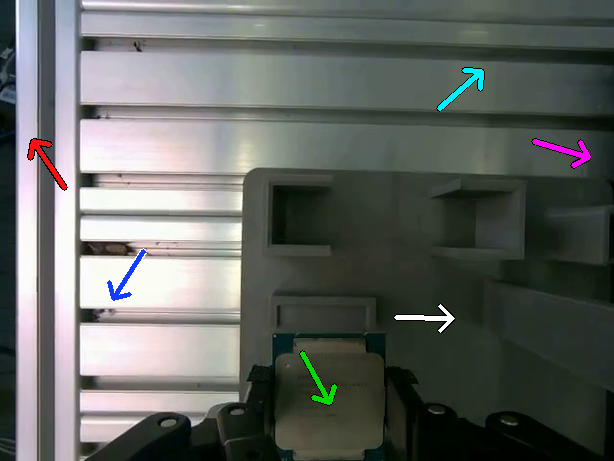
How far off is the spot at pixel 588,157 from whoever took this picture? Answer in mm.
225
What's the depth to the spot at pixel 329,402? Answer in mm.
143
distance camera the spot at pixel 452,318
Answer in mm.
220
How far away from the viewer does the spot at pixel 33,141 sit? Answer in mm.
217
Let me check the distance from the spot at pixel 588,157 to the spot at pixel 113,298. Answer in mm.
295
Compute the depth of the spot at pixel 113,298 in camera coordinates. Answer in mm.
222
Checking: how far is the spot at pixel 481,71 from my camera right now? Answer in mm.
223
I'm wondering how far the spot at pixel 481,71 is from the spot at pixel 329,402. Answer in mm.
203
